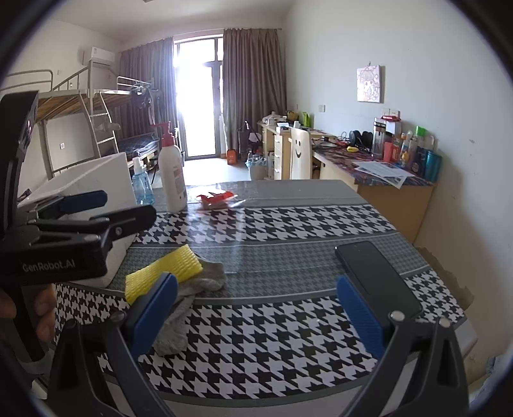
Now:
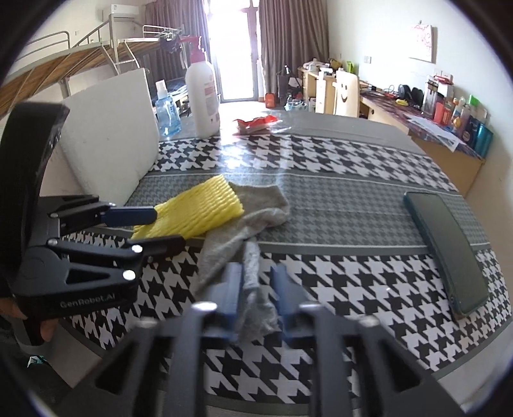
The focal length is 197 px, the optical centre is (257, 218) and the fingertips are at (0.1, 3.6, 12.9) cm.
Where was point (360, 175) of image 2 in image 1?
[300, 238]
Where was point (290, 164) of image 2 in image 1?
[244, 236]
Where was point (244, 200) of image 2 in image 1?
[202, 265]
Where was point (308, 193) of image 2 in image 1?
[256, 259]
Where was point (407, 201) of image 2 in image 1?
[337, 253]
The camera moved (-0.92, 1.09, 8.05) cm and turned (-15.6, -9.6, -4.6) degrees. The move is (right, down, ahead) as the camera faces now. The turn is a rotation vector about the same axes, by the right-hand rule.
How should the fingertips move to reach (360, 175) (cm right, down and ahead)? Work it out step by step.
Match in image 1: (300, 238)
Lens distortion: too large to triangulate
Depth by eye ≈ 23.0 cm
Right of the camera ≈ 13.7 cm
Down from the camera ≈ -5.8 cm
From the fingertips = (right, down, depth) − fingertips = (13.7, -5.8, 23.0) − (0.1, 3.6, 12.9) = (13.6, -9.4, 10.1) cm
Between the fingers? no
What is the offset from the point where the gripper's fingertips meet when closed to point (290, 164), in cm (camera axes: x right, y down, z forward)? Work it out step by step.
Match in image 1: (244, 236)
Lens distortion: too large to triangulate
Depth by eye ≈ 24.9 cm
Right of the camera ≈ 4.4 cm
Down from the camera ≈ -7.1 cm
From the fingertips = (right, down, depth) − fingertips = (4.4, -7.1, 24.9) − (0.1, 3.6, 12.9) = (4.3, -10.7, 12.0) cm
Between the fingers? no
